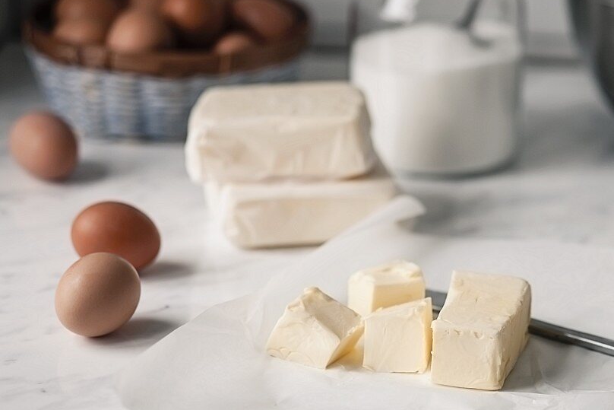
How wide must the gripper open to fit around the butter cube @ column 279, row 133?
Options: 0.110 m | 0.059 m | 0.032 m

0.059 m

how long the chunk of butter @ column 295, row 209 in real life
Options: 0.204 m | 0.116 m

0.116 m

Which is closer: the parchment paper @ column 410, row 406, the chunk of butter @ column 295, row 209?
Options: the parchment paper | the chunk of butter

the parchment paper

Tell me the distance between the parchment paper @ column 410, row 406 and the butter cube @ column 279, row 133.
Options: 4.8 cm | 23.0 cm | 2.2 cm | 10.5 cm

23.0 cm

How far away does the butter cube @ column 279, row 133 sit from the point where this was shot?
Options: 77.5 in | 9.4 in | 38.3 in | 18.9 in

38.3 in

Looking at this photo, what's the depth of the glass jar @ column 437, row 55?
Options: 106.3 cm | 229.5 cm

106.3 cm

